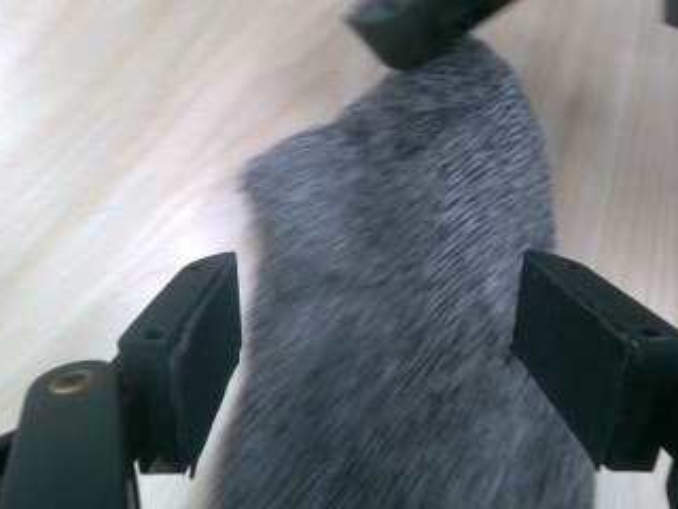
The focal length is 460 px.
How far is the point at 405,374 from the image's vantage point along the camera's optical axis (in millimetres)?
123

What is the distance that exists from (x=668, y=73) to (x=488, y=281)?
8.10 inches

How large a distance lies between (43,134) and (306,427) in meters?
0.141

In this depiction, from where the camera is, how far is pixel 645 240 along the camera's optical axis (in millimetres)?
197

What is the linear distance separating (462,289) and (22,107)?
170mm

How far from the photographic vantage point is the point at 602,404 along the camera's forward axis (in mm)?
66

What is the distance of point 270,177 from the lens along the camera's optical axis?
17.0 centimetres

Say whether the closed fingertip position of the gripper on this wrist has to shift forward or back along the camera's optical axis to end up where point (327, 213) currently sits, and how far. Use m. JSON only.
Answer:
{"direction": "forward", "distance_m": 0.037}

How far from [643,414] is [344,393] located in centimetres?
7.0

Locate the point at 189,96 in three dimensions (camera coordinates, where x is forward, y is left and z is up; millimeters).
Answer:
(183, 60, 64)

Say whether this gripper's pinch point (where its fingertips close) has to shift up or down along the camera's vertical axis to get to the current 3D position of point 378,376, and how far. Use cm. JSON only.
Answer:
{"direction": "down", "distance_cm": 2.6}

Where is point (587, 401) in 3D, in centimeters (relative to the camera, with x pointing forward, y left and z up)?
(6.9, -3.8, -2.2)

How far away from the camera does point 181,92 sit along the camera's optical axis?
18.3 cm

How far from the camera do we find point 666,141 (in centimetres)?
22.9

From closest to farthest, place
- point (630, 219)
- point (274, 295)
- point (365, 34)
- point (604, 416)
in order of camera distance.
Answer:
point (604, 416) → point (365, 34) → point (274, 295) → point (630, 219)

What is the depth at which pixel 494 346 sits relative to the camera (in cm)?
13.2

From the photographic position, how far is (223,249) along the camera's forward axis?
157 mm

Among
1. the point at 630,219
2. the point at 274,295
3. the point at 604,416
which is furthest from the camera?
the point at 630,219

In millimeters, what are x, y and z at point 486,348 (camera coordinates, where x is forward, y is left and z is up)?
(131, -42, -27)

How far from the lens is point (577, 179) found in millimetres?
205

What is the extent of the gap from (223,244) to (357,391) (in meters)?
0.071

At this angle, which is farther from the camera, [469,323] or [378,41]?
[469,323]

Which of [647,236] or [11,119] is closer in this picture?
[11,119]

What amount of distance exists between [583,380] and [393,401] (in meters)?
0.057

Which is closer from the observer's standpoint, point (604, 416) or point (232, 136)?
point (604, 416)

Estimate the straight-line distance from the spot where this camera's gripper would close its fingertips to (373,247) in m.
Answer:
0.033

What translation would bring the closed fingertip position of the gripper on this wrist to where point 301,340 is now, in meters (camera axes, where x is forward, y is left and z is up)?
(0.011, 0.019, -0.017)
